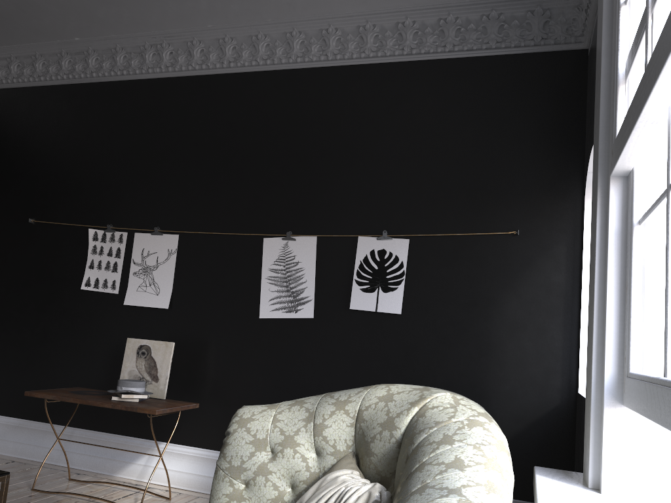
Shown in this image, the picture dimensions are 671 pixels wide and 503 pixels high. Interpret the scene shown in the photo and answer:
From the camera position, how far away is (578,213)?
13.3 feet

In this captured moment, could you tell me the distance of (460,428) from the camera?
1917 mm

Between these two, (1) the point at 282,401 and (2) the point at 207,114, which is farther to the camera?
(2) the point at 207,114

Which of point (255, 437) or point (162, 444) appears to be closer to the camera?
point (255, 437)

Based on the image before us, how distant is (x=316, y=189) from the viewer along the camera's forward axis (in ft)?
15.4

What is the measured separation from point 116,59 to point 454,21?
123 inches

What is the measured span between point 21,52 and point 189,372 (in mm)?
3709

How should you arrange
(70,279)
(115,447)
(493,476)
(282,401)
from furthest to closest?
(70,279) → (115,447) → (282,401) → (493,476)

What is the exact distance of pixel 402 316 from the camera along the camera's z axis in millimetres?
4332

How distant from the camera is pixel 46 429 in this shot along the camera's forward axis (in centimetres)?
514

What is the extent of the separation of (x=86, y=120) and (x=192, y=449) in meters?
3.22

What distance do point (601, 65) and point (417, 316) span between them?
8.40 ft

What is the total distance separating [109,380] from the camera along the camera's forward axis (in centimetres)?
503

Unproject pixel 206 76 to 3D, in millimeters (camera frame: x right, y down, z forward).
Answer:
(-1155, -1669, 5187)

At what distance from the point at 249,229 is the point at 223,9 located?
183cm

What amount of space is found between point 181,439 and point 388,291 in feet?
6.87

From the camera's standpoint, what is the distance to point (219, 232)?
4916mm

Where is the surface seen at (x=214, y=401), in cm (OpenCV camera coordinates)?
(-98, 112, 470)

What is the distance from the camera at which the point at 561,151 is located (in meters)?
4.15

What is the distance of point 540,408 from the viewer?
3.95 m

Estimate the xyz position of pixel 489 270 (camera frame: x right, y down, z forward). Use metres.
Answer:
(1.11, 0.05, 4.19)

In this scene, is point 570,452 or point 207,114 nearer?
point 570,452

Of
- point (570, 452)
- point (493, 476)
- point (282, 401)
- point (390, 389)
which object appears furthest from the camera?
point (282, 401)
